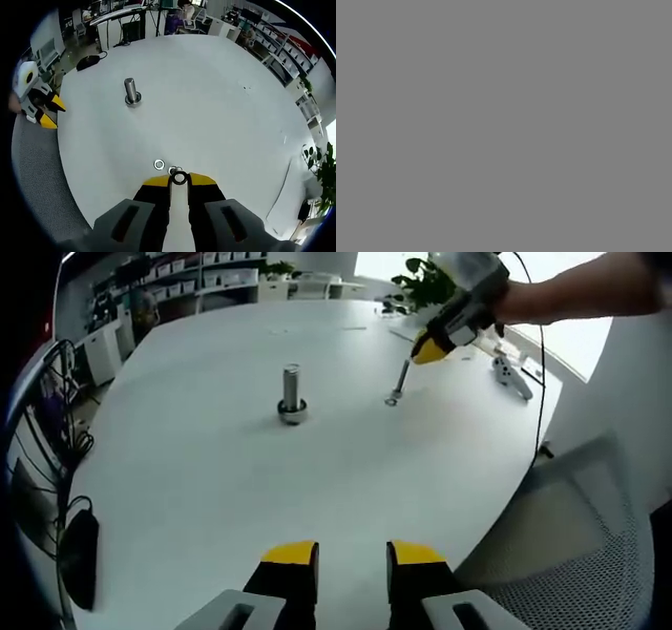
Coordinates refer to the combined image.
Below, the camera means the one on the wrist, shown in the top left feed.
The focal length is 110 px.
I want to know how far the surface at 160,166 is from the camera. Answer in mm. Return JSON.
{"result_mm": 186}
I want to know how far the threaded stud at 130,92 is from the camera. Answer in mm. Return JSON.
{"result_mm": 197}
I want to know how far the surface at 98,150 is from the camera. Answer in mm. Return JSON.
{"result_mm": 179}
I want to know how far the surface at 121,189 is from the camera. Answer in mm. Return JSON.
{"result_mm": 157}
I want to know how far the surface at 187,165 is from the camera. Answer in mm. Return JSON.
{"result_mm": 194}
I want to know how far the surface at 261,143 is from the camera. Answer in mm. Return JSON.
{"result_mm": 238}
